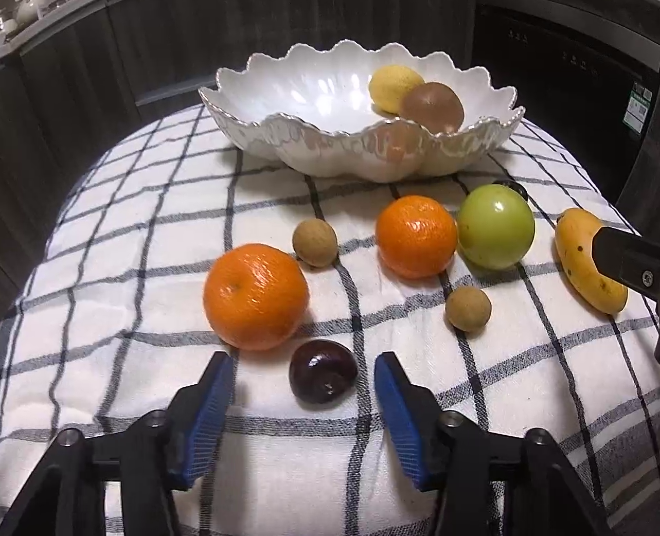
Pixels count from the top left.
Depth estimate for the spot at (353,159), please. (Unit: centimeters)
roughly 18.4 cm
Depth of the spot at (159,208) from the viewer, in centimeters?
roughly 22.2 cm
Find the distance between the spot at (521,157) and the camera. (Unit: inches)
roughly 10.8 in
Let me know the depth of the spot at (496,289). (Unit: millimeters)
roughly 166 mm
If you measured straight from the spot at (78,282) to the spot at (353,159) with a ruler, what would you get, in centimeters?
roughly 20.5 cm
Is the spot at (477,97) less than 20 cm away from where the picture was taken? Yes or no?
no
